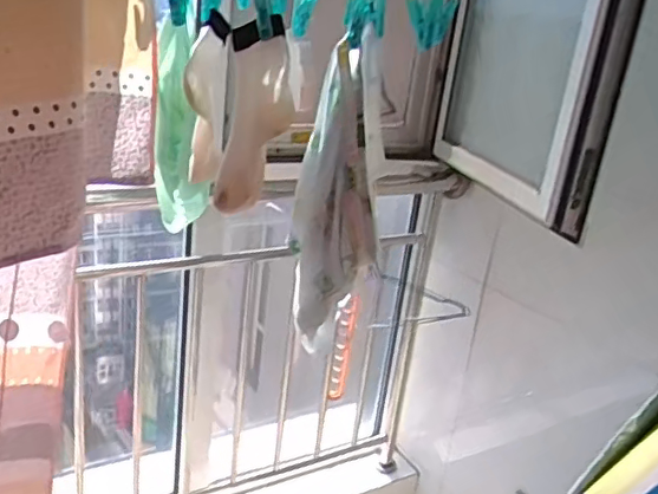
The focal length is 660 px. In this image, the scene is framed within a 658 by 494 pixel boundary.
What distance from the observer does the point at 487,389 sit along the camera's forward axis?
2.04 meters

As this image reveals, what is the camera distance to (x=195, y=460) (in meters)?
1.52

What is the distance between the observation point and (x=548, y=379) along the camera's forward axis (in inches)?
76.38

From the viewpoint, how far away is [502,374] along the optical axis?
6.835 feet

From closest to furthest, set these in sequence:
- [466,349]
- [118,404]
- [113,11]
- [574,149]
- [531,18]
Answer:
[113,11] → [574,149] → [531,18] → [466,349] → [118,404]

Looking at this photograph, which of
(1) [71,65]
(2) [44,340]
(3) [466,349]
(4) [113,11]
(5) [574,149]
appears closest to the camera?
(1) [71,65]

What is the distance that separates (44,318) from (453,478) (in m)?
1.13

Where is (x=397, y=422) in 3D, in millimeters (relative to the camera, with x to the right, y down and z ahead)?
(180, 465, 1756)

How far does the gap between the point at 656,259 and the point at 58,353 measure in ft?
3.67

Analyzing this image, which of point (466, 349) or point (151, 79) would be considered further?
point (466, 349)

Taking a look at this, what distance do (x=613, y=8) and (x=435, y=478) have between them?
3.879 feet

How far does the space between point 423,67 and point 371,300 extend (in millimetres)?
557

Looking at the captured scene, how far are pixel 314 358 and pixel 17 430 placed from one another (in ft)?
2.41

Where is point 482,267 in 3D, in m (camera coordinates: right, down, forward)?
(0.353, 0.048, 1.548)

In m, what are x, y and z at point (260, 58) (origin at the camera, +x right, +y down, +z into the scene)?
(-0.065, -0.179, 0.626)

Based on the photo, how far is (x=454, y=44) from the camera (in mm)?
1513

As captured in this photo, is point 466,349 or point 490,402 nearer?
point 466,349

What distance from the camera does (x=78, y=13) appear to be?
580 millimetres

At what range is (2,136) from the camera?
559mm

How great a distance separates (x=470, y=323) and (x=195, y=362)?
24.91 inches

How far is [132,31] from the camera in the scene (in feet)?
2.26

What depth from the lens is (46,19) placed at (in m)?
0.56

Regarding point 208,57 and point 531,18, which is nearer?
point 208,57
